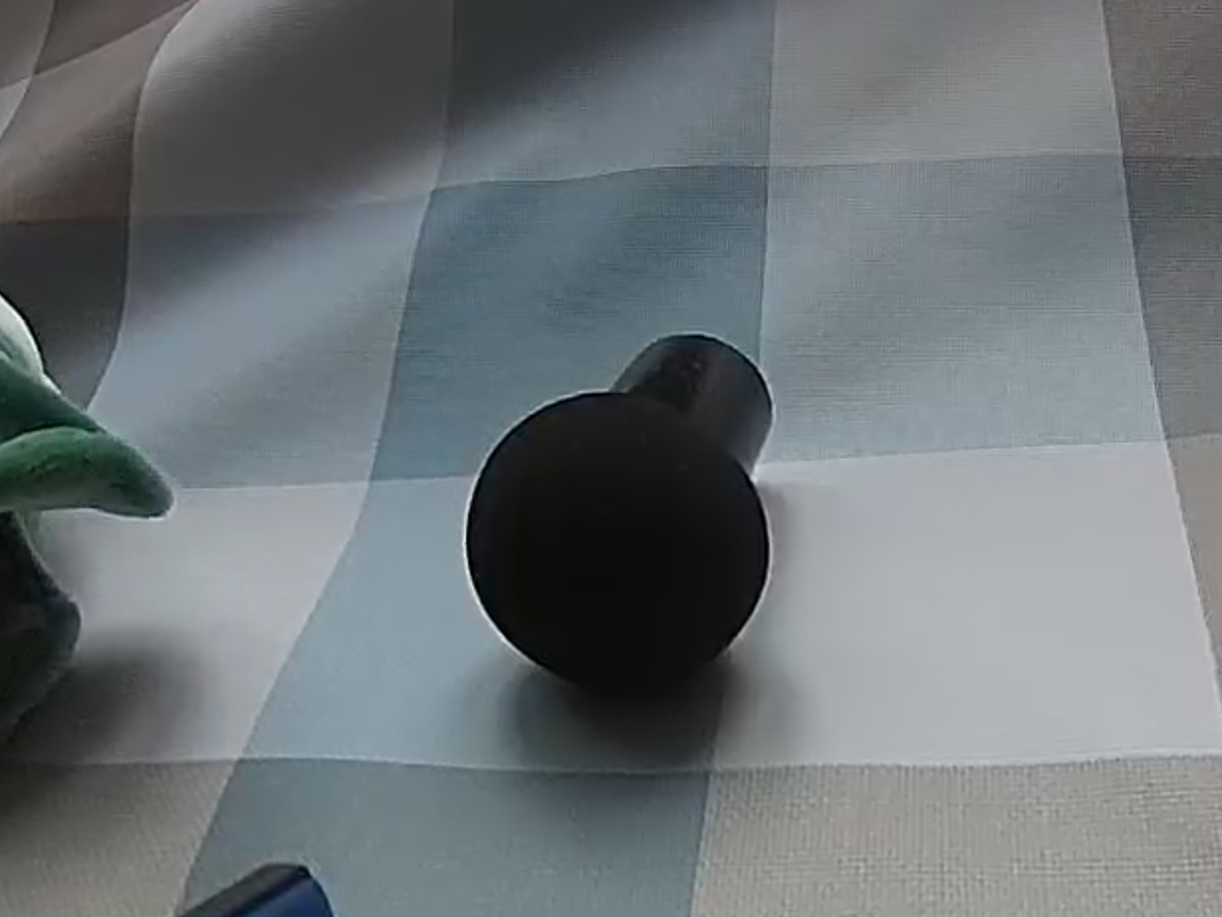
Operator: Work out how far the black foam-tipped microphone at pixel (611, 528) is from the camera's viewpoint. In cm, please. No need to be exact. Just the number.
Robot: 17
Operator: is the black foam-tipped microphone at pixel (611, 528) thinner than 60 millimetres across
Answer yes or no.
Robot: Yes.
